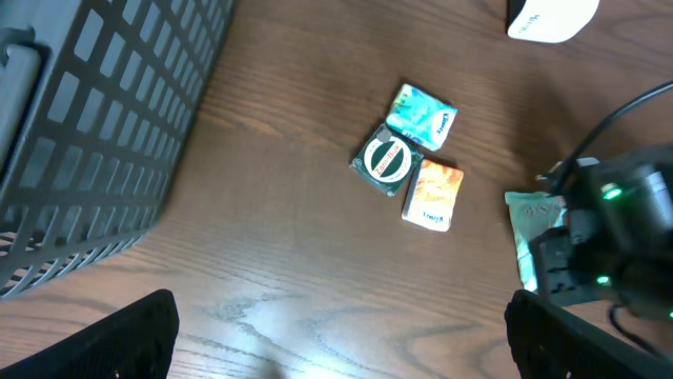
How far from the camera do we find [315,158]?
420 millimetres

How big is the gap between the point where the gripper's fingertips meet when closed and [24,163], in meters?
0.163

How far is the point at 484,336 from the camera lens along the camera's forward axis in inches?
16.52

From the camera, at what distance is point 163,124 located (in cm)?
31.3

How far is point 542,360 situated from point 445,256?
13.97 inches

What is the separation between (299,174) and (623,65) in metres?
0.469

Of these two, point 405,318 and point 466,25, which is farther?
point 466,25

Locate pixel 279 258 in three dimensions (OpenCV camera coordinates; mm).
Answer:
(-71, 82, 407)

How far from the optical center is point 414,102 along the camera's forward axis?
1.322 ft

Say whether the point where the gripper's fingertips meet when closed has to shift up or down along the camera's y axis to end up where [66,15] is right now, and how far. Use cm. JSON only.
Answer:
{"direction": "up", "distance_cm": 11.4}

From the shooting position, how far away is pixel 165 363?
3.56 inches

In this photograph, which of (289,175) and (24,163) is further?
(289,175)

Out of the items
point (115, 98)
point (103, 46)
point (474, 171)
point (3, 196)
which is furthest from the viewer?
point (474, 171)

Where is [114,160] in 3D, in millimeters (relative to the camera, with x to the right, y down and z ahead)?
(-160, -21, 240)

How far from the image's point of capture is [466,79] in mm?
445

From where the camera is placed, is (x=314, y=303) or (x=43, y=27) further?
(x=314, y=303)

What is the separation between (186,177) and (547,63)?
0.492 m

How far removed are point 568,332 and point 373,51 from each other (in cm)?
42.3

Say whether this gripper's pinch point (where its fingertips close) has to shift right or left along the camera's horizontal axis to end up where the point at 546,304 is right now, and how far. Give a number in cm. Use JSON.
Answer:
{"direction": "right", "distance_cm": 5.0}

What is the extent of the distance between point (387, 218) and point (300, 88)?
19.4cm

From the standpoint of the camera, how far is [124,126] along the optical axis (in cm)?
24.0

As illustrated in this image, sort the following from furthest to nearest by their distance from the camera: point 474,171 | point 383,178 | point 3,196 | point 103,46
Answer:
point 474,171 → point 383,178 → point 103,46 → point 3,196

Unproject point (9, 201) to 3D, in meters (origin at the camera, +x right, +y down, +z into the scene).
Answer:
(-0.151, 0.005, 0.155)

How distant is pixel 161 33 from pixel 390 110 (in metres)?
0.248

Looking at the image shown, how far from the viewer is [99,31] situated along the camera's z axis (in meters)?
0.178

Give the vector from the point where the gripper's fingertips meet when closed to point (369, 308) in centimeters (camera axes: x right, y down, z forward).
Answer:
(3.8, 11.0, 31.6)

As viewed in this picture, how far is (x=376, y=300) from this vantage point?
1.354 ft
